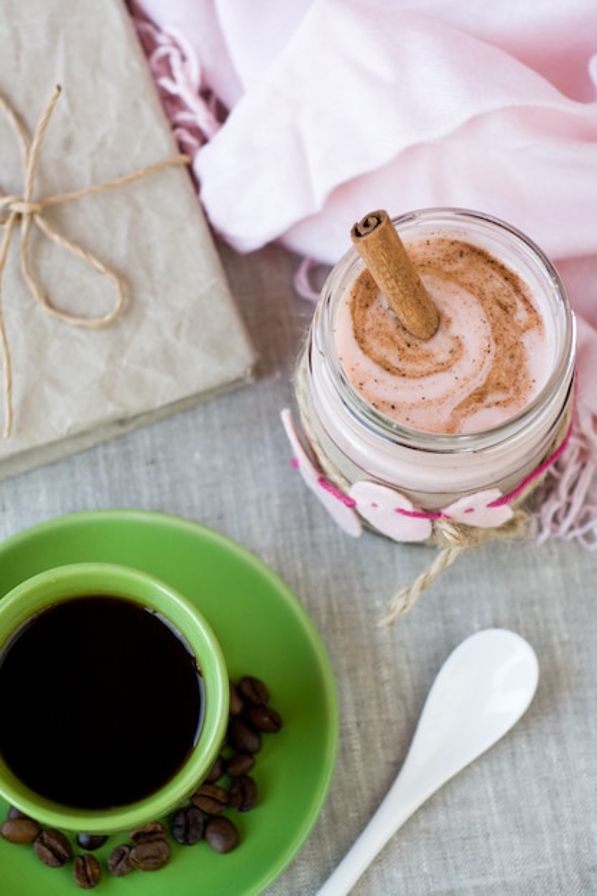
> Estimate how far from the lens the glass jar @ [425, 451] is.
approx. 52.6 centimetres
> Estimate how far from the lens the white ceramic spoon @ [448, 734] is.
approx. 59.9 centimetres
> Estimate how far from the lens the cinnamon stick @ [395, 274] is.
approx. 52.0 centimetres
